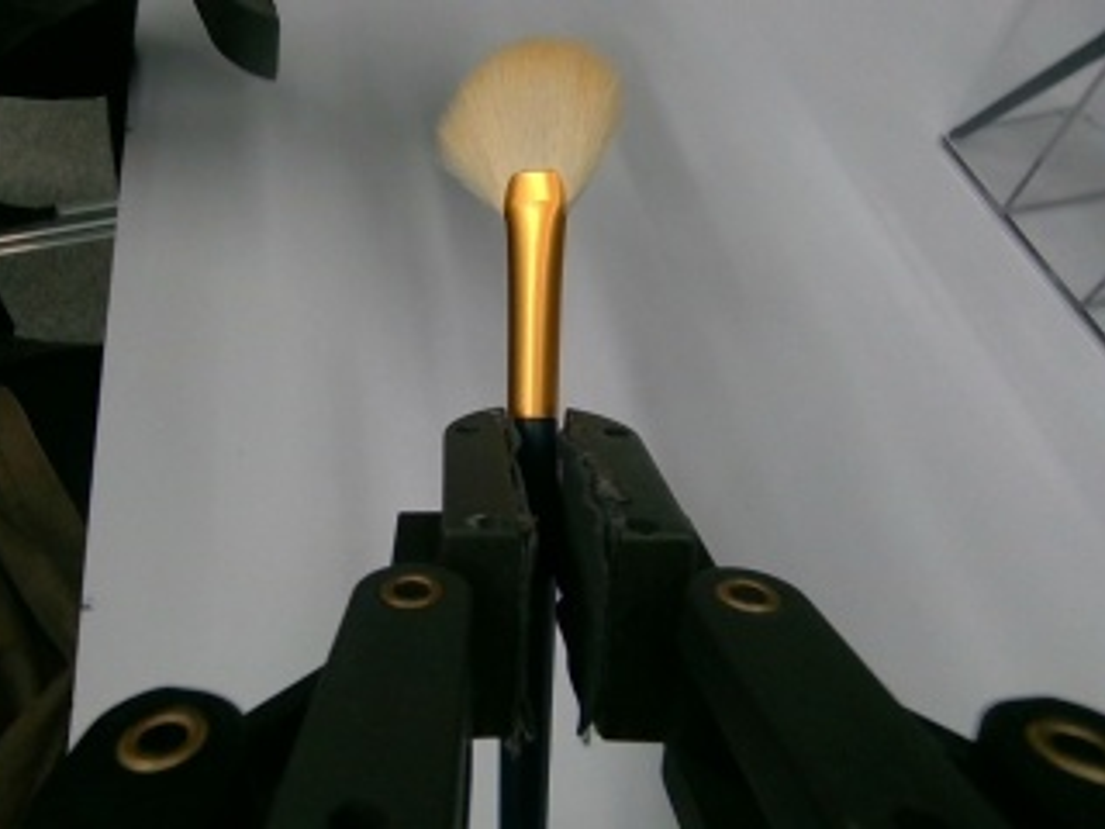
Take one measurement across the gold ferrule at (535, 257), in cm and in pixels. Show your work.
Real size ≈ 2.9 cm
Edges: (535, 170), (535, 419)
Apparent size = 419 − 170 = 249 px
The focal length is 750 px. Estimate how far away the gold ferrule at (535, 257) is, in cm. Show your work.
Depth = focal length × real size ÷ apparent size = 750 × 2.9 ÷ 249 = 8.7 cm
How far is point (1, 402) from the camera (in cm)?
35.6
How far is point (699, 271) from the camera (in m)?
0.245
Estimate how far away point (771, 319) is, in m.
0.233
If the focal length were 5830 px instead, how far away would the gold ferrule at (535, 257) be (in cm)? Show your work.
Depth = focal length × real size ÷ apparent size = 5830 × 2.9 ÷ 249 = 67.9 cm
